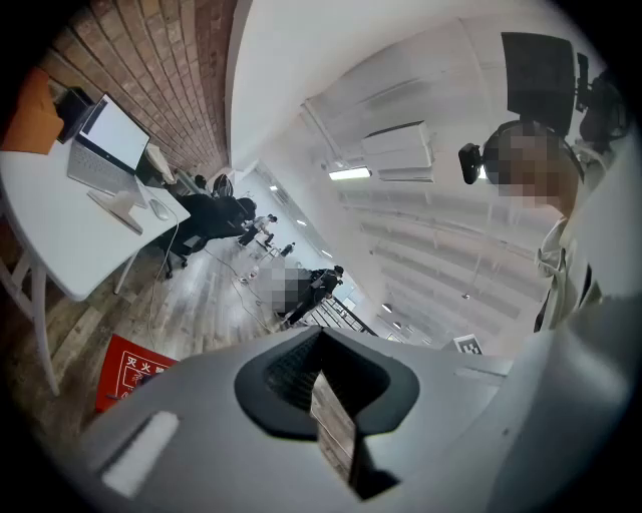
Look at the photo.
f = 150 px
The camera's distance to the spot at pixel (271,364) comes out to 0.06 meters.
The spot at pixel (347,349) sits 0.08 meters from the camera.
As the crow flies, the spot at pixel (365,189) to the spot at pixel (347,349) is 3.96 meters.
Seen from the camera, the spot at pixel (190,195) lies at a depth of 0.95 meters.
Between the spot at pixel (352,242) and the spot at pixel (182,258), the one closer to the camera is the spot at pixel (182,258).
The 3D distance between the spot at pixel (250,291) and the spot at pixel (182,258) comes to 1.43 meters.
